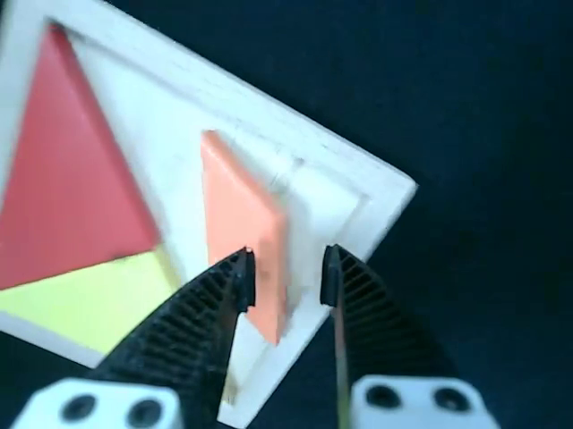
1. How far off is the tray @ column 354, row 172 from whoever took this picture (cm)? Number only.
13
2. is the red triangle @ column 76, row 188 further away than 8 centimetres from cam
yes
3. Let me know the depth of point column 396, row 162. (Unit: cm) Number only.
13
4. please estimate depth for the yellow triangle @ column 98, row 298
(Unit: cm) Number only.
14
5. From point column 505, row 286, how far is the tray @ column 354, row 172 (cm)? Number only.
7
